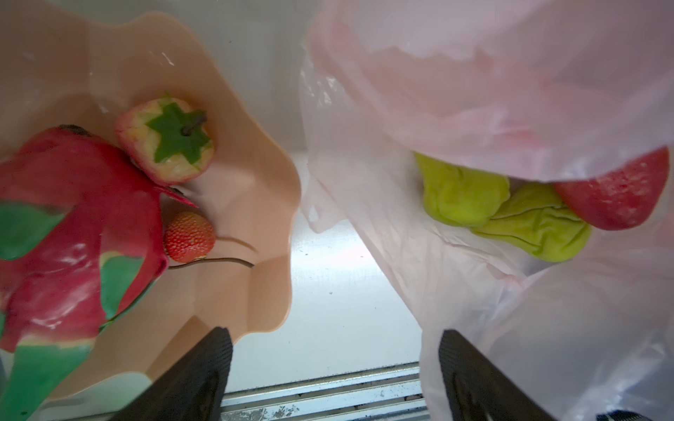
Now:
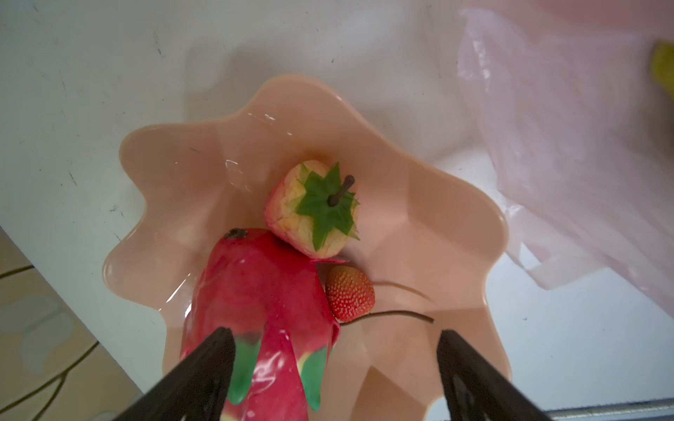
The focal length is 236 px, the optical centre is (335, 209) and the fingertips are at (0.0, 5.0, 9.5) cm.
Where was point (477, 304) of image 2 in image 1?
[283, 252]
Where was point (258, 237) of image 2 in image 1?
[102, 144]
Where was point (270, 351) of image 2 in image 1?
[72, 236]
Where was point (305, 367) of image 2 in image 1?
[108, 265]
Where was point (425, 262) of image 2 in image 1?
[259, 220]
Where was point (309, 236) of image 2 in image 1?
[153, 150]
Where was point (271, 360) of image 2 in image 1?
[70, 245]
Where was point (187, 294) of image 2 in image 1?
out of view
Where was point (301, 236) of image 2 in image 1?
[145, 149]
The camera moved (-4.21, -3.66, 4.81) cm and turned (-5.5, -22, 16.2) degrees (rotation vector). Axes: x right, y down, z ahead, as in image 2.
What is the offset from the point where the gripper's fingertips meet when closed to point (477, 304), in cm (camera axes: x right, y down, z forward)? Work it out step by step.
Same point in image 1: (283, 252)
Lens distortion: small
Without the rotation = (283, 252) rotated by (5.5, 22, -16.2) degrees = (384, 229)
Shift in x = 384 - 477 = -93 px
Pixels from centre = 384 - 335 = 49 px
Depth = (focal length × move right - pixels from centre × move ahead) / shift = (236 × (-4.21) - 49 × 4.81) / (-93) = (-993.56 - 235.69) / (-93) = -1229.25 / (-93) = 13.2 cm
Right of the camera ≈ 8.0 cm
Down from the camera ≈ 5.0 cm
From the fingertips = (right, down, depth) - fingertips = (8.0, 5.0, 13.2) - (0.0, 5.0, 9.5) = (8.0, 0.0, 3.7) cm
Between the fingers? no
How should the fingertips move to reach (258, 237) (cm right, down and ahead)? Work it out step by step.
Same point in image 1: (102, 144)
Lens distortion: small, but non-square pixels can throw off triangulation
Estimated depth ≈ 13.7 cm
Right of the camera = (x - centre x) × depth / focal length = (258 - 335) × 13.7 / 236 = -4.5 cm
Down from the camera = (y - centre y) × depth / focal length = (237 - 209) × 13.7 / 236 = 1.6 cm
From the fingertips = (right, down, depth) - fingertips = (-4.5, 1.6, 13.7) - (0.0, 5.0, 9.5) = (-4.5, -3.4, 4.2) cm
Between the fingers? no
